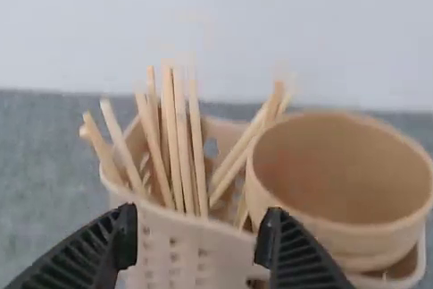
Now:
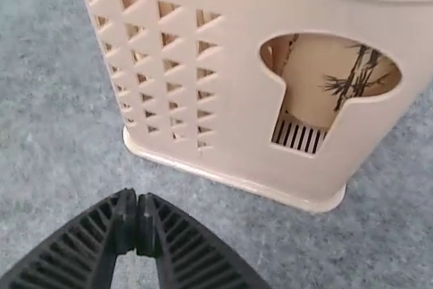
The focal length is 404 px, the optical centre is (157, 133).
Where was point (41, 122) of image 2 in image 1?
hidden
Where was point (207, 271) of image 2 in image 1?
on the gripper
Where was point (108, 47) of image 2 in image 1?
hidden
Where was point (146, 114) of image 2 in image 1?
out of view
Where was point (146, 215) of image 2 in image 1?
on the gripper
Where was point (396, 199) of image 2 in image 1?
out of view
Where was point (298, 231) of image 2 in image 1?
out of view
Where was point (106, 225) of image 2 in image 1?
on the gripper
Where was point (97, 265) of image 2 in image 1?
on the gripper
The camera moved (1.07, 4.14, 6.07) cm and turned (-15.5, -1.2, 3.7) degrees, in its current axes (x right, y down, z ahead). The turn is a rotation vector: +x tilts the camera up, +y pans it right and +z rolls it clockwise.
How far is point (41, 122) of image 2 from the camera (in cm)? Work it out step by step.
Match in image 1: hidden, so can't triangulate
Estimated depth ≈ 28.9 cm
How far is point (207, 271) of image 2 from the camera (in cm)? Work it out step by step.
Match in image 1: it moves with the camera, so can't triangulate
Estimated depth ≈ 9.6 cm
